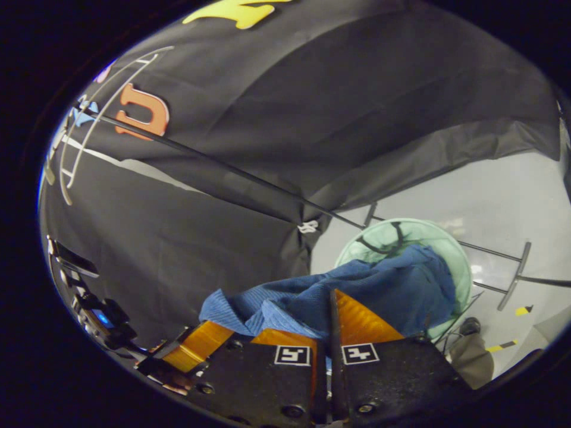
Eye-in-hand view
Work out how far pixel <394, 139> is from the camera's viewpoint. 62.9cm
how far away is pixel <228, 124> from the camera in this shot 57.0cm
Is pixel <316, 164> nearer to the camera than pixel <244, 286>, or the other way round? pixel <316, 164>
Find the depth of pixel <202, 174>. 77.3cm
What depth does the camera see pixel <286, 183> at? 98.0cm
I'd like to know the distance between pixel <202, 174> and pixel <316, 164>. 51.1cm
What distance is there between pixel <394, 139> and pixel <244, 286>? 122.5cm
